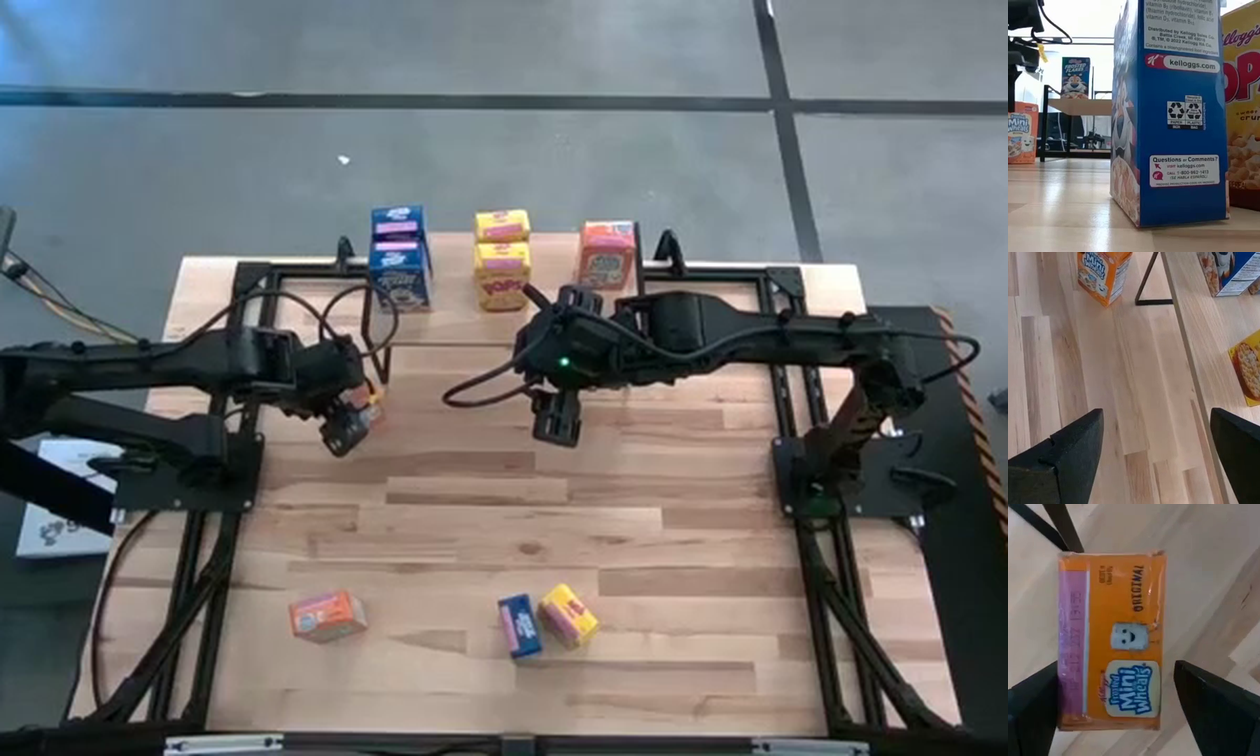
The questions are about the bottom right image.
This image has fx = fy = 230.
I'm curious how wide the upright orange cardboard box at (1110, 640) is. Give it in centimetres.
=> 4 cm
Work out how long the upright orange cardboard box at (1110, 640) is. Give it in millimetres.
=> 67 mm
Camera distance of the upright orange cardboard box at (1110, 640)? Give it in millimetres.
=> 84 mm
